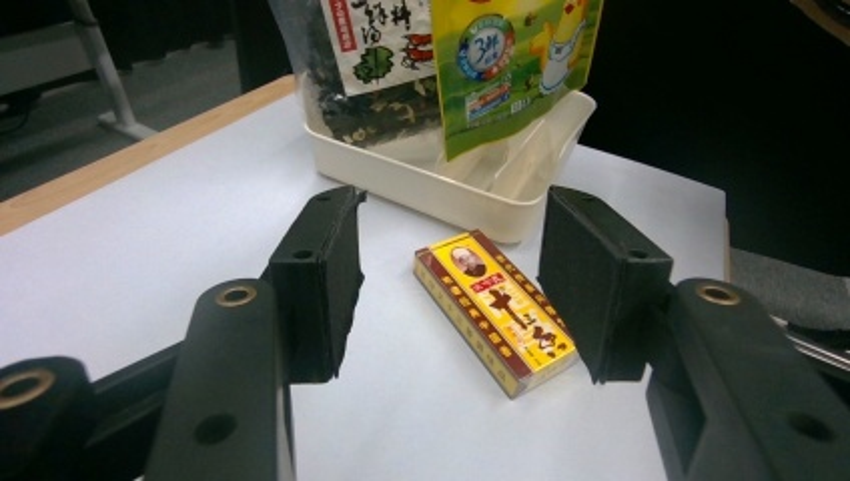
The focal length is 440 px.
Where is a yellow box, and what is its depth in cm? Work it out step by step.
Position in the image: (506, 319)
Edge pixels: (446, 241), (549, 377)
Size in the image = √((549 - 446)² + (377 - 241)²) = 171 px
Physical size ≈ 11.9 cm
Distance from the camera = focal length × physical size / size in the image = 440 × 11.9 / 171 = 30.6 cm
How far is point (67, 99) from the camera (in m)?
1.79
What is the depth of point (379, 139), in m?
0.41
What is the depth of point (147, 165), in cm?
43.0
